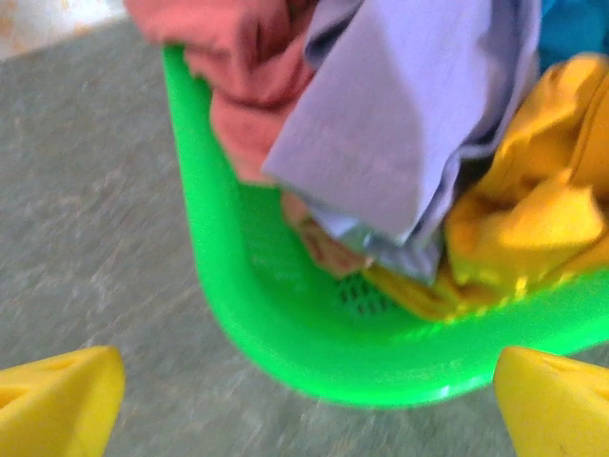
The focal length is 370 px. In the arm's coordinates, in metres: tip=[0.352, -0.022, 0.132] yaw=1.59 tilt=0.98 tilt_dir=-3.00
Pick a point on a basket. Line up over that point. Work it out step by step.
Basket: at (285, 324)
Spot straight below the gripper: (321, 376)
Offset right in the picture ~ -0.013 m
Offset up in the picture ~ 0.017 m
Picture right, in the arm's axes = (cos(yaw), sin(yaw)) = (cos(1.59), sin(1.59)) = (-0.019, 1.000)
Picture up, in the arm's axes = (-sin(yaw), cos(yaw)) = (-1.000, -0.019)
Move = offset right * picture right + offset up * picture up = -0.013 * (-0.019, 1.000) + 0.017 * (-1.000, -0.019) = (-0.017, -0.013) m
Target = tip + move = (0.352, -0.022) + (-0.017, -0.013) = (0.335, -0.035) m
Distance to move = sqrt((-0.017)**2 + (-0.013)**2) = 0.021 m
Already lined up (within 0.02 m)? 0.021 >= 0.02, so no
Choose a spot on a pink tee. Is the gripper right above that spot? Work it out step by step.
Pink tee: at (228, 57)
Spot straight below the gripper: (321, 376)
Offset right in the picture ~ -0.036 m
Offset up in the picture ~ 0.125 m
Picture right, in the arm's axes = (cos(yaw), sin(yaw)) = (cos(1.59), sin(1.59)) = (-0.019, 1.000)
Picture up, in the arm's axes = (-sin(yaw), cos(yaw)) = (-1.000, -0.019)
Move = offset right * picture right + offset up * picture up = -0.036 * (-0.019, 1.000) + 0.125 * (-1.000, -0.019) = (-0.124, -0.038) m
Target = tip + move = (0.352, -0.022) + (-0.124, -0.038) = (0.228, -0.060) m
Distance to move = sqrt((-0.124)**2 + (-0.038)**2) = 0.130 m
Lined up (within 0.02 m)? 0.130 >= 0.02, so no
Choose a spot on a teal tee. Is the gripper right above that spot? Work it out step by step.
Teal tee: at (576, 24)
Spot straight below the gripper: (321, 376)
Offset right in the picture ~ 0.115 m
Offset up in the picture ~ 0.141 m
Picture right, in the arm's axes = (cos(yaw), sin(yaw)) = (cos(1.59), sin(1.59)) = (-0.019, 1.000)
Picture up, in the arm's axes = (-sin(yaw), cos(yaw)) = (-1.000, -0.019)
Move = offset right * picture right + offset up * picture up = 0.115 * (-0.019, 1.000) + 0.141 * (-1.000, -0.019) = (-0.143, 0.112) m
Target = tip + move = (0.352, -0.022) + (-0.143, 0.112) = (0.209, 0.090) m
Distance to move = sqrt((-0.143)**2 + 0.112**2) = 0.182 m
Lined up (within 0.02 m)? 0.182 >= 0.02, so no
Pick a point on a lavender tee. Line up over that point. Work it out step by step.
Lavender tee: at (400, 114)
Spot straight below the gripper: (321, 376)
Offset right in the picture ~ 0.029 m
Offset up in the picture ~ 0.071 m
Picture right, in the arm's axes = (cos(yaw), sin(yaw)) = (cos(1.59), sin(1.59)) = (-0.019, 1.000)
Picture up, in the arm's axes = (-sin(yaw), cos(yaw)) = (-1.000, -0.019)
Move = offset right * picture right + offset up * picture up = 0.029 * (-0.019, 1.000) + 0.071 * (-1.000, -0.019) = (-0.072, 0.028) m
Target = tip + move = (0.352, -0.022) + (-0.072, 0.028) = (0.280, 0.006) m
Distance to move = sqrt((-0.072)**2 + 0.028**2) = 0.077 m
Already lined up (within 0.02 m)? 0.077 >= 0.02, so no
